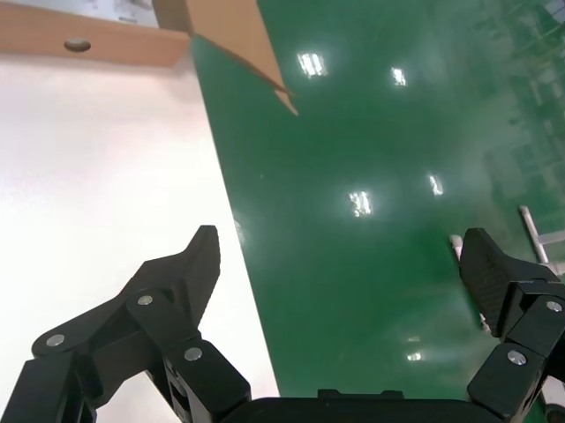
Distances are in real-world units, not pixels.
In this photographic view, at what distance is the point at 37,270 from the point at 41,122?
0.390ft

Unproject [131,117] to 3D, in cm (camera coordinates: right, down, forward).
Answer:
(-13.5, -8.5, 36.2)

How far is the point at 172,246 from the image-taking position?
353 mm

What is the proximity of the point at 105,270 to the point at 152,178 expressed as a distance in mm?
89

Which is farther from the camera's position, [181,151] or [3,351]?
[181,151]

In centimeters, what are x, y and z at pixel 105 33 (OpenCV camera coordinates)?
(-14.2, -14.5, 32.6)

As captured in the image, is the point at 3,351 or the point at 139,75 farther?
the point at 139,75

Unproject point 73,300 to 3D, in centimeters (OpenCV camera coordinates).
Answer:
(-15.7, 6.8, 30.6)

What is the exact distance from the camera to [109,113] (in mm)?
353

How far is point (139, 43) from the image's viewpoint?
346 mm

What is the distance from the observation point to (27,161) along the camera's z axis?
314mm

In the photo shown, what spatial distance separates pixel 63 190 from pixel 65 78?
3.88 inches

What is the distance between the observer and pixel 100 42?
33.6cm

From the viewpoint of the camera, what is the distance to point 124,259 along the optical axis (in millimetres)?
330

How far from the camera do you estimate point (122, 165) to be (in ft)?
1.140

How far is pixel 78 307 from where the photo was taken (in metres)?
0.305

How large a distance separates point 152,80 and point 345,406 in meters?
0.376

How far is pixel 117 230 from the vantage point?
0.333 m

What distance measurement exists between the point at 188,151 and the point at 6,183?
14.3 centimetres

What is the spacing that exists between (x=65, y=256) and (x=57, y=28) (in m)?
0.176
